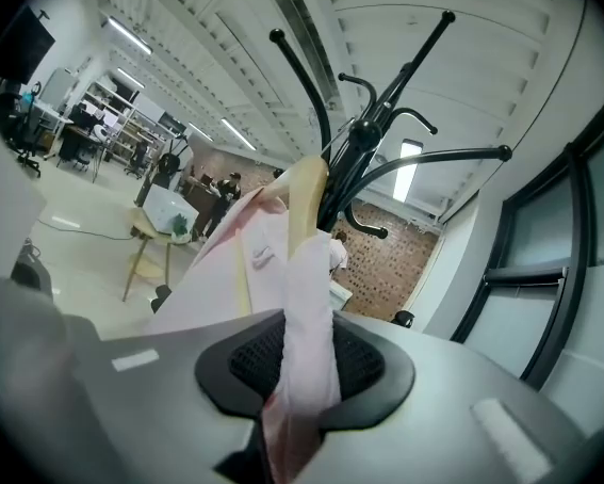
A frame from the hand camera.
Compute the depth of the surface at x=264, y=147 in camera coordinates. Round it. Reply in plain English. The distance between the lens and the surface at x=264, y=147 is 4.3 meters.
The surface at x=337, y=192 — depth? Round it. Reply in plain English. The range from the camera to the surface at x=337, y=192 is 0.2 meters.
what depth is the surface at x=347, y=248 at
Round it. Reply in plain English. The z-distance from the camera to the surface at x=347, y=248 is 2.9 meters.
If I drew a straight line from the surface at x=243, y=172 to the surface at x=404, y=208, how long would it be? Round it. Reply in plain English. Straight-line distance, the surface at x=243, y=172 to the surface at x=404, y=208: 4.6 meters.
